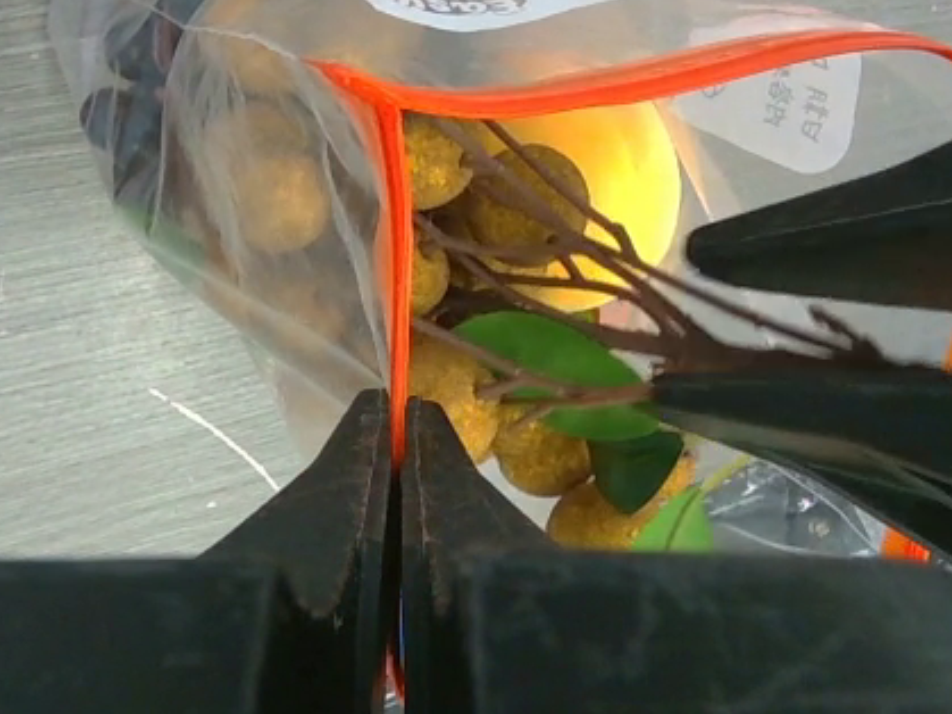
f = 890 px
The green leaf located at (628, 469) is roughly 16 millimetres across.
The estimated depth of the green leaf located at (628, 469) from the camera is 178 millimetres.
